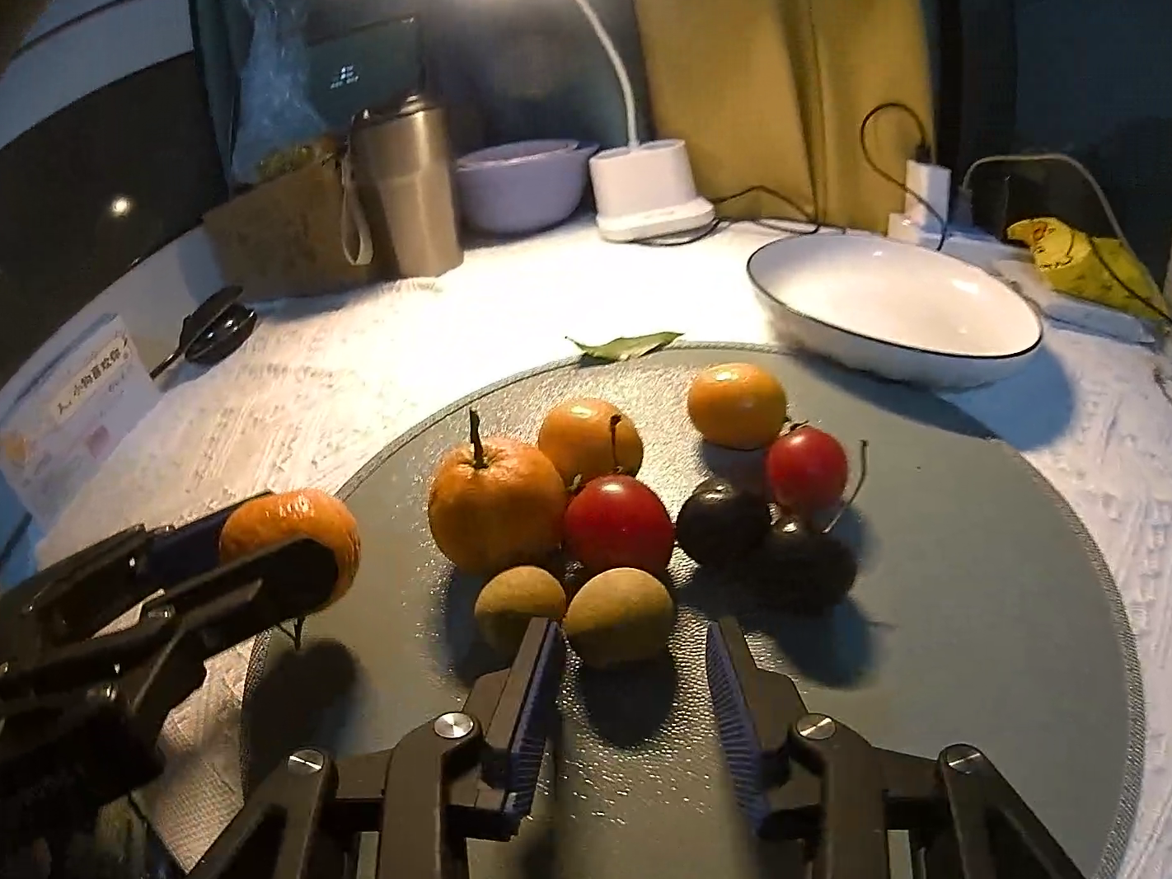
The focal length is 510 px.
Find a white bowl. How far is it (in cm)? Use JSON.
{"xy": [895, 309], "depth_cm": 26.2}
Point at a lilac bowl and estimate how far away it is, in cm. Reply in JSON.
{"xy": [520, 181], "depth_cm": 37.6}
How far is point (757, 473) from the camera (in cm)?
18.0
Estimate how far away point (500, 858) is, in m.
0.097
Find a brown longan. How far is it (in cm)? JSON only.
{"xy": [619, 616], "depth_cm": 12.1}
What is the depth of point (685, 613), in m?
0.143
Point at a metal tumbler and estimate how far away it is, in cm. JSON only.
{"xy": [409, 185], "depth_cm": 31.6}
